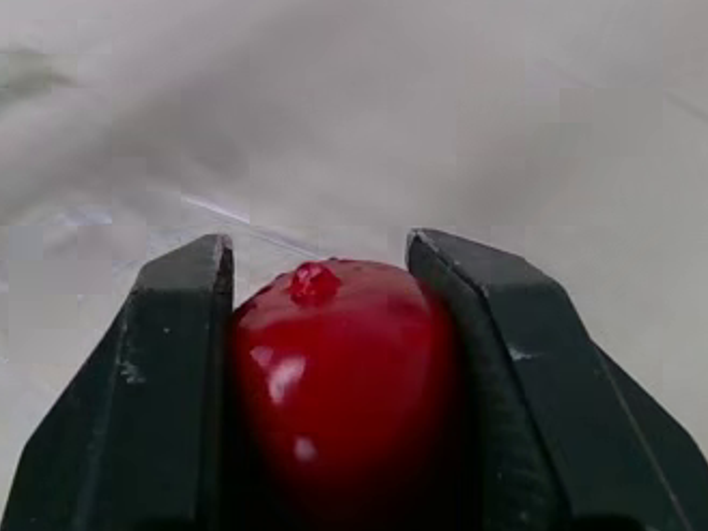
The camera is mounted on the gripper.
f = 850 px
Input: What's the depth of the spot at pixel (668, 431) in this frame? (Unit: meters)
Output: 0.066 meters
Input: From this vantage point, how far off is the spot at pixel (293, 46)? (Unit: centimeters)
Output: 34.8 centimeters
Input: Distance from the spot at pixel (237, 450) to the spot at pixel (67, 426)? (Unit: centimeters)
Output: 1.5 centimeters
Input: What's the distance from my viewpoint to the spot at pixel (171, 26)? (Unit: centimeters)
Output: 36.8 centimeters
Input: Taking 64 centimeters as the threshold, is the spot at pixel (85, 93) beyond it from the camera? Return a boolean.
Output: false
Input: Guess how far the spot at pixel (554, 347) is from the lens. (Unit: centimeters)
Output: 7.0 centimeters
